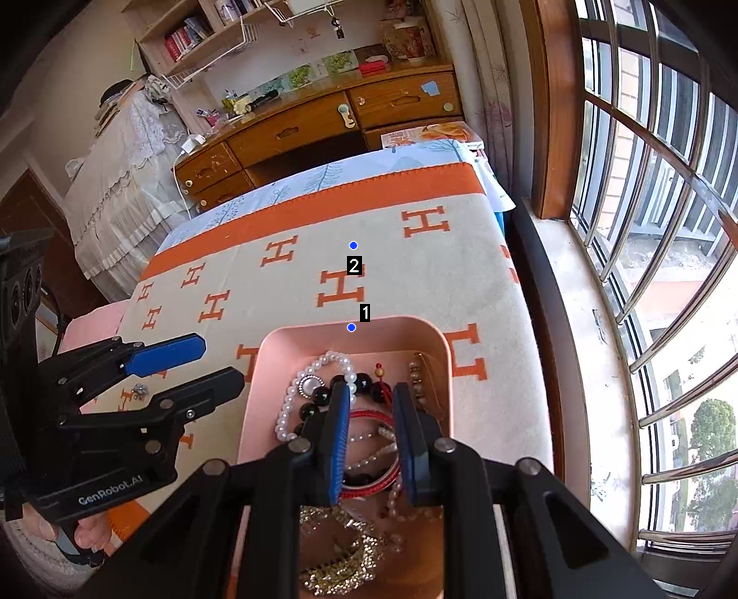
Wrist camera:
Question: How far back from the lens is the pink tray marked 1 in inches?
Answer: 7 inches.

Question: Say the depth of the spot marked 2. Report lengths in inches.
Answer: 11 inches.

